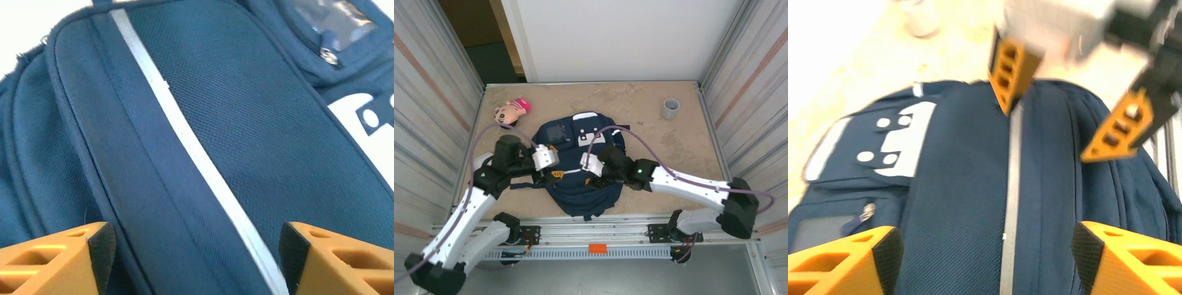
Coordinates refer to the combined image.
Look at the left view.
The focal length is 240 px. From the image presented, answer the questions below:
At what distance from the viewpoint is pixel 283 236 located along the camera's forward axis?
0.301 feet

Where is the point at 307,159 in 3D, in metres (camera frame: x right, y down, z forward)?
(0.071, 0.008, 0.151)

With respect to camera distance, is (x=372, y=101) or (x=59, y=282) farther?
(x=372, y=101)

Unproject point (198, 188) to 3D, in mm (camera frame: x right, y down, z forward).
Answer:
(1, 23, 129)

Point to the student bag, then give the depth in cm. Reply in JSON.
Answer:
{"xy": [246, 104], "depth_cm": 15.4}

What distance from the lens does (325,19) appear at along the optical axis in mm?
257

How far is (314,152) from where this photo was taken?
0.507 feet

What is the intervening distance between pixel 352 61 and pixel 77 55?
236 mm

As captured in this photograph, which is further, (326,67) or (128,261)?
(326,67)

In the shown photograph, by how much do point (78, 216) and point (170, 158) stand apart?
5.3 centimetres

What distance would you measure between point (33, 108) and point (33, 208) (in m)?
0.05

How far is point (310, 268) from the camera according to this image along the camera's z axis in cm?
7.1

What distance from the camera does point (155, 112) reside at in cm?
13.9

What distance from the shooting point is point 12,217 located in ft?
0.37

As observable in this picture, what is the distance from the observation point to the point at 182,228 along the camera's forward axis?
12.0cm

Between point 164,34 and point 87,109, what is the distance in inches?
2.84

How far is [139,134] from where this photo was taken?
13.2 cm

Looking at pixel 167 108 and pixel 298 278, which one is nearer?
pixel 298 278
